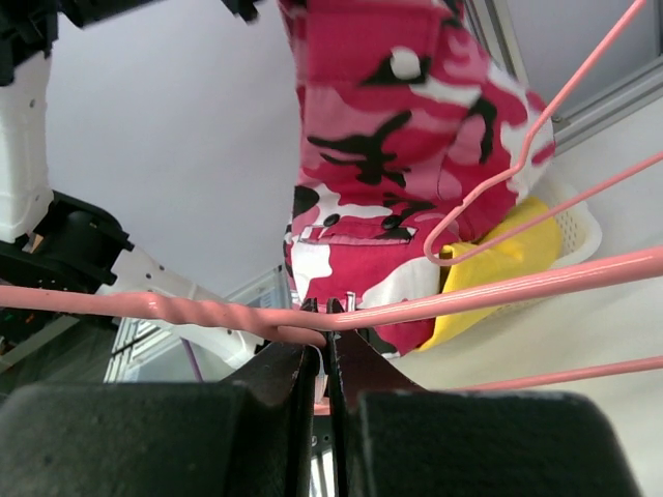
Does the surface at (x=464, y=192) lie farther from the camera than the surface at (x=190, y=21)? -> No.
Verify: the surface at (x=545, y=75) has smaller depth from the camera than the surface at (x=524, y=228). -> No.
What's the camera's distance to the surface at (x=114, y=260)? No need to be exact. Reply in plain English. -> It's about 42 cm away.
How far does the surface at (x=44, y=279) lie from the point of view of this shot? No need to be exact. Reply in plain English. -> Depth: 37 cm.
